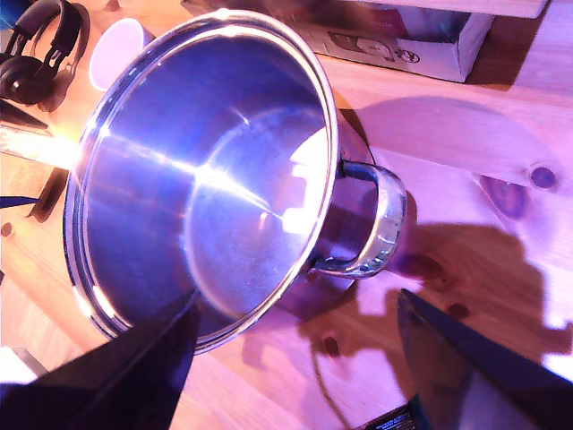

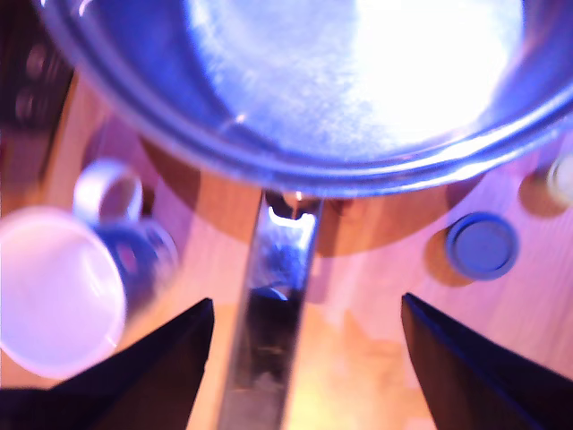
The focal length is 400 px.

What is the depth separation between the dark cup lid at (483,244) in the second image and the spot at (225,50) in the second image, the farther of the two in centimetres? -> about 3.6 centimeters
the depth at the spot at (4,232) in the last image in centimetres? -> about 21.4 centimeters
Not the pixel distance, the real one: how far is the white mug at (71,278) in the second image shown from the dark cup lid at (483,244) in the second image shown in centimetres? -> about 23.4 centimeters
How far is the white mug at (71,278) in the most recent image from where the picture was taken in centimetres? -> about 23.8 centimeters
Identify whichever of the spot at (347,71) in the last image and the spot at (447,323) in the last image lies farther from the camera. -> the spot at (347,71) in the last image
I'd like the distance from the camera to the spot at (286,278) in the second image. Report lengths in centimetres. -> about 17.1 centimeters
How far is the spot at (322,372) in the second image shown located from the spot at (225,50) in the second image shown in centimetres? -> about 21.9 centimeters
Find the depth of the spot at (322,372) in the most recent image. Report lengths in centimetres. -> about 27.3 centimeters
